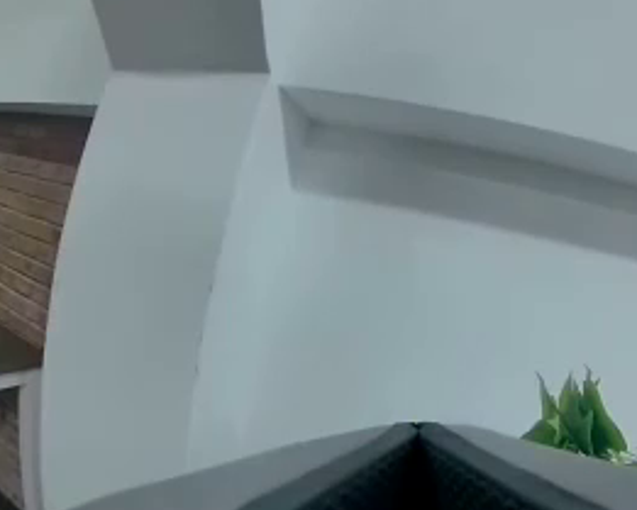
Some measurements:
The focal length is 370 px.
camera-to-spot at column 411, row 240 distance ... 689 millimeters
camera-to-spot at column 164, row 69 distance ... 678 millimeters
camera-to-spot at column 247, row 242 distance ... 661 millimeters
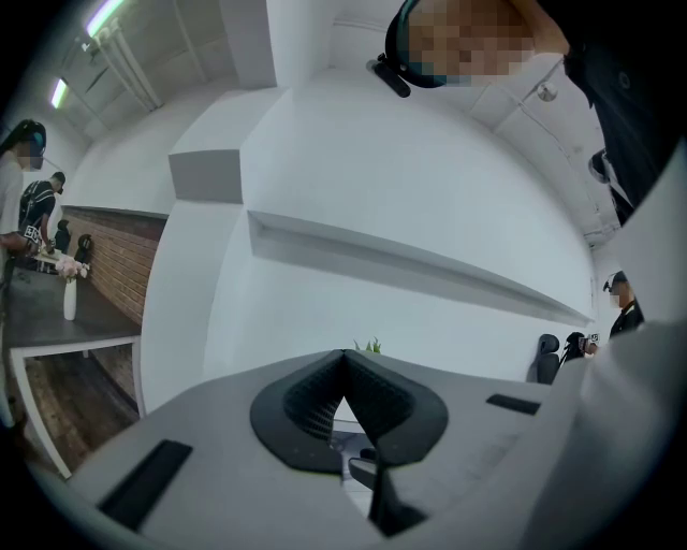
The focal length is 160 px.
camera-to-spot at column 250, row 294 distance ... 654 millimeters
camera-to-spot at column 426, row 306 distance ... 734 millimeters
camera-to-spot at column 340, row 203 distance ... 583 millimeters
